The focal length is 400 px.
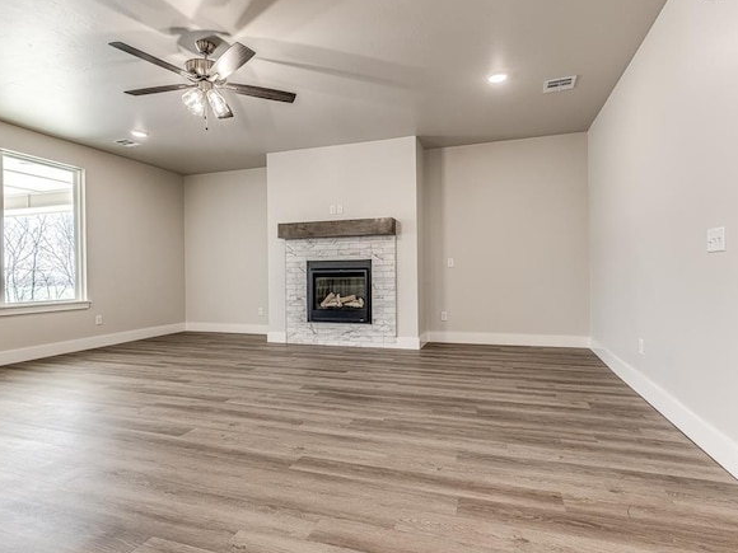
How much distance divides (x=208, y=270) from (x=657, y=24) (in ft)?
20.8

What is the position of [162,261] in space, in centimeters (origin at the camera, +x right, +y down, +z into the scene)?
(-332, -25, 641)

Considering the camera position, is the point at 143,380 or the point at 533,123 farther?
the point at 533,123

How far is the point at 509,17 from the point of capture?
2672 millimetres

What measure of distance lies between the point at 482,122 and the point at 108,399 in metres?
4.54

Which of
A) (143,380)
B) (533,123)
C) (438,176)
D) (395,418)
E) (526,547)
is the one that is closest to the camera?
(526,547)

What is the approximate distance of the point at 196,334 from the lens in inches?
252

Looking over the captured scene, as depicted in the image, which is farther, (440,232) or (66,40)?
(440,232)

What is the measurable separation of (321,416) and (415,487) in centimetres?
106

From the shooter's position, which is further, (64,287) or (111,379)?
(64,287)

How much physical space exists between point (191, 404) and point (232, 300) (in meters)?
3.74

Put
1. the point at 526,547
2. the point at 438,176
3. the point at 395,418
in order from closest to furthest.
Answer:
the point at 526,547, the point at 395,418, the point at 438,176

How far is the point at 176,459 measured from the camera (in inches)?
84.2

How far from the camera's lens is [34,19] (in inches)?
101

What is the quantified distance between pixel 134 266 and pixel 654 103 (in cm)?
638

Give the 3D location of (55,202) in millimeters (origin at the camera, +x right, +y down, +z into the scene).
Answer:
(-3947, -930, 4973)

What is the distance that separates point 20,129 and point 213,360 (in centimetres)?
344

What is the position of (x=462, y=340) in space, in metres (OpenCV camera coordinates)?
(1.25, 0.85, 5.49)

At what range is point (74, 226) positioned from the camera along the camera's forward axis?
5.14 meters

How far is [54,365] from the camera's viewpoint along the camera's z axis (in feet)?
14.1

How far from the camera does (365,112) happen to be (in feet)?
13.9

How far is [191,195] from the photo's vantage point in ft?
22.4

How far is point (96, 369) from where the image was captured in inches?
163
